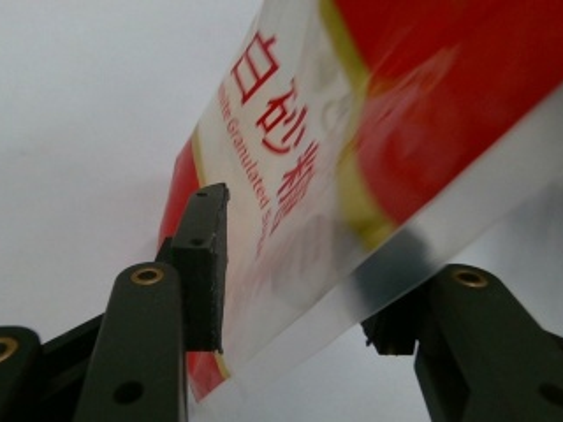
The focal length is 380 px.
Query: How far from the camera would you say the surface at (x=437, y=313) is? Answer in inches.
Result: 2.8 in
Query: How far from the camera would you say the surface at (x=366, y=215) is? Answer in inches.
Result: 2.7 in
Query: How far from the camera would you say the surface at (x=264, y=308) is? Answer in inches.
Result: 3.9 in
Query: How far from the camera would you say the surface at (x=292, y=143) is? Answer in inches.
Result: 4.5 in
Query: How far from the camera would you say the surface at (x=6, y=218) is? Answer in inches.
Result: 6.6 in
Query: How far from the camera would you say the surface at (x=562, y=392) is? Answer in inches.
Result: 2.1 in
